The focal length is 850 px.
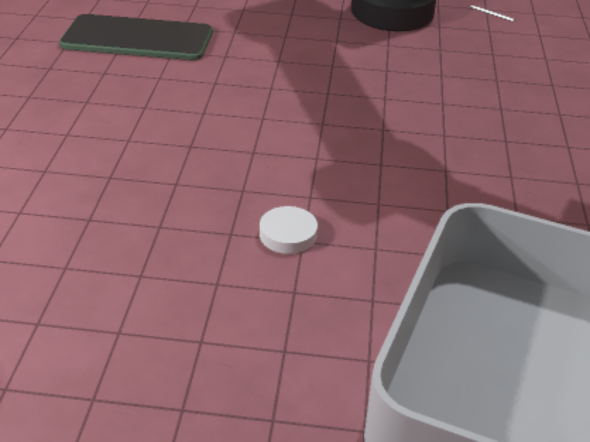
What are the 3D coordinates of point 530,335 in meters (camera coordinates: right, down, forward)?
(0.167, 0.081, 0.605)

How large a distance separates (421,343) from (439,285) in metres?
0.06

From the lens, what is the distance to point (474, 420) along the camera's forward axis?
0.55m

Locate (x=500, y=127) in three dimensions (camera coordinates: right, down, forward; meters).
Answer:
(0.201, -0.091, 0.822)

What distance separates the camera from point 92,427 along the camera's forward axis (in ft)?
1.76

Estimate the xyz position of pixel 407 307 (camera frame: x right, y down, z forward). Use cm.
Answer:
(7.2, 5.5, 54.5)

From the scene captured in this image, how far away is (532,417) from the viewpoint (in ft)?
1.80

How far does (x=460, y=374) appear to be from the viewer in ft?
1.89

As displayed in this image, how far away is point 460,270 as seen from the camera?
0.66m

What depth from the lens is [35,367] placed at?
57.2 centimetres

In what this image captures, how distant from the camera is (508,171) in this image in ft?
2.51

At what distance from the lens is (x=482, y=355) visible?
589 millimetres

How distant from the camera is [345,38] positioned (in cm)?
95.6
